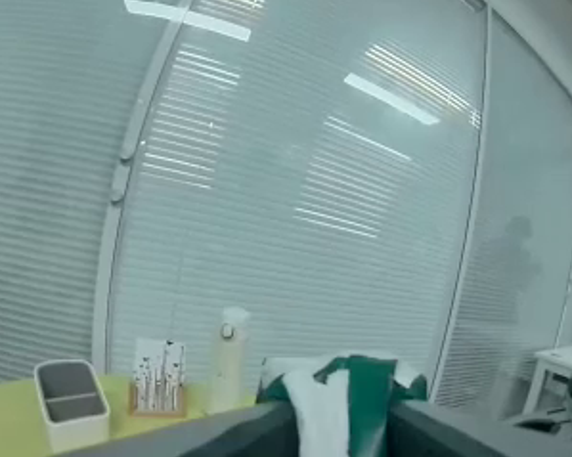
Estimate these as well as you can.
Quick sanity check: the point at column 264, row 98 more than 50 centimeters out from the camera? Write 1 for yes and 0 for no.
1
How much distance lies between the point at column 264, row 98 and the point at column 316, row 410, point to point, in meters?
Around 0.732 meters.
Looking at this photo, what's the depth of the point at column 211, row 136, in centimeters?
Around 67.5 centimeters.
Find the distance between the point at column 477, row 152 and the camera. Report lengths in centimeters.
Around 91.4 centimeters.
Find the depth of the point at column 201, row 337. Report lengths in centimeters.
Around 66.6 centimeters.
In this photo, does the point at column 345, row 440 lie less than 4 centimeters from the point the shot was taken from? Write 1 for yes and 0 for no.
0
